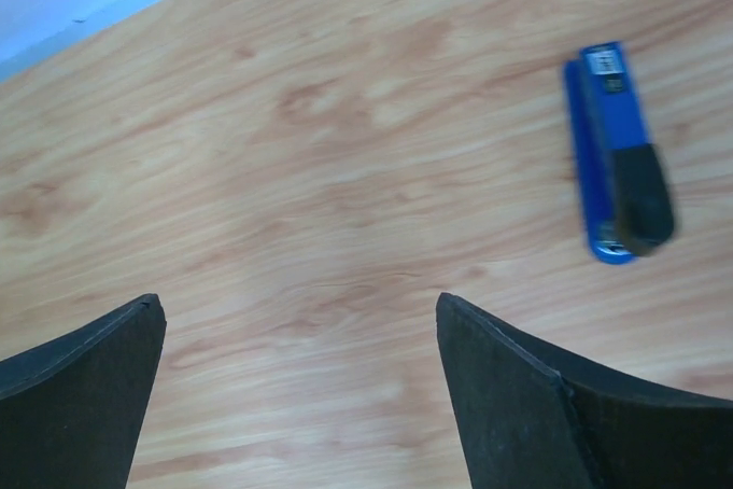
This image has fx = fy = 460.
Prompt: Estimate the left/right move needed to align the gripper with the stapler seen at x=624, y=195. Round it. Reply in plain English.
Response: Close to 21 cm right.

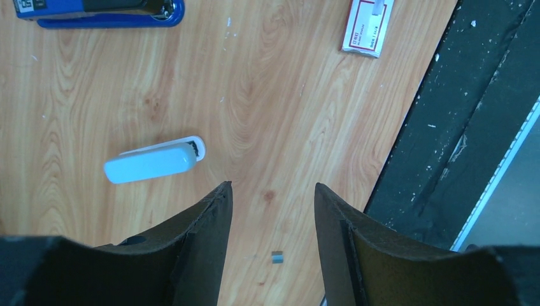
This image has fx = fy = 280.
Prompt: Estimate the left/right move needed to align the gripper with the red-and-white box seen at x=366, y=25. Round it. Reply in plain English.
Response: Close to 9 cm right.

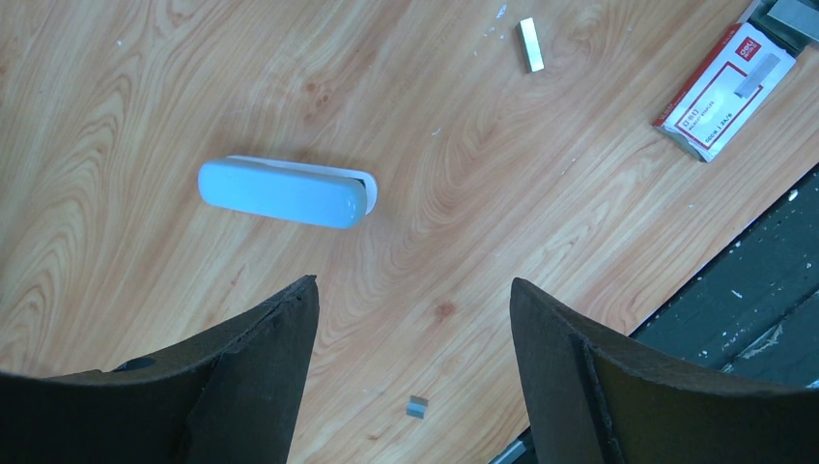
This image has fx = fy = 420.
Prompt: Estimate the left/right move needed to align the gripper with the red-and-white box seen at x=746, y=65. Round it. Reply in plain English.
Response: Close to 19 cm right.

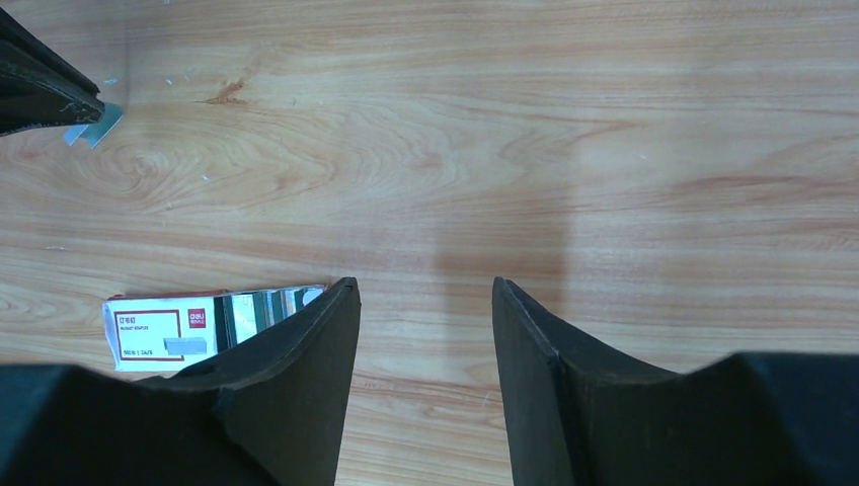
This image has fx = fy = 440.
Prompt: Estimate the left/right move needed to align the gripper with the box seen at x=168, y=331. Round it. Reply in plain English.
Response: Close to 13 cm left.

